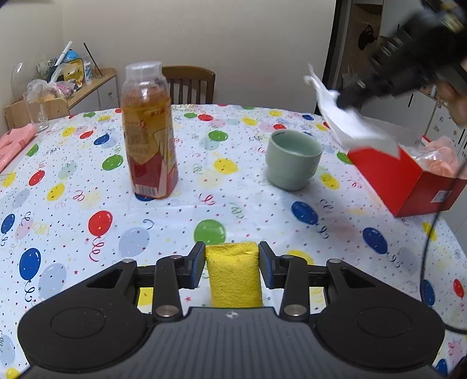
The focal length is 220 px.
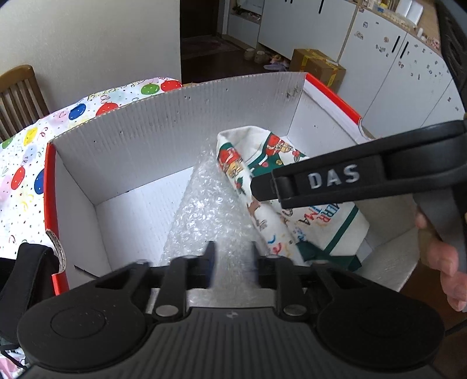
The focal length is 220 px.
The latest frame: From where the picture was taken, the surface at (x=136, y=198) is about 21.8 centimeters away.
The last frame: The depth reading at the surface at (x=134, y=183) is 21.6 centimeters.
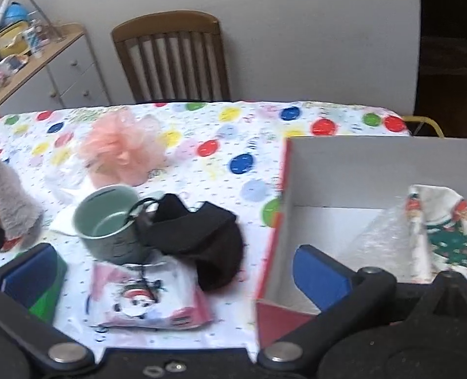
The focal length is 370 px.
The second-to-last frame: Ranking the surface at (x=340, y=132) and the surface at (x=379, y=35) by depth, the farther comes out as the surface at (x=379, y=35).
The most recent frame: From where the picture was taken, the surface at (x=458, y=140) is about 34.0 centimeters away.
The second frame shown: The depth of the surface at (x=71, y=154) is 14.6 centimeters.
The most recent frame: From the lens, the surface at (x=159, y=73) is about 130.3 centimeters away.
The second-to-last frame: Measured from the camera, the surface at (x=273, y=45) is 172.3 centimeters away.
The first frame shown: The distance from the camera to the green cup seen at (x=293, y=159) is 28.5 centimeters.
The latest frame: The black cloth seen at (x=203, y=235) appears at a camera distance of 37.0 centimeters.
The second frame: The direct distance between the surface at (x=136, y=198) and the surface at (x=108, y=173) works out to 4.4 centimeters.
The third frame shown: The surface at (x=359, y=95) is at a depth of 128.6 centimeters.
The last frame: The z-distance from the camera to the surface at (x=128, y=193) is 41.5 centimeters.
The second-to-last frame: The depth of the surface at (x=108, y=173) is 18.6 centimeters.
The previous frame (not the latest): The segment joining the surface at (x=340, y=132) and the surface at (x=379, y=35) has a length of 145.7 centimeters.
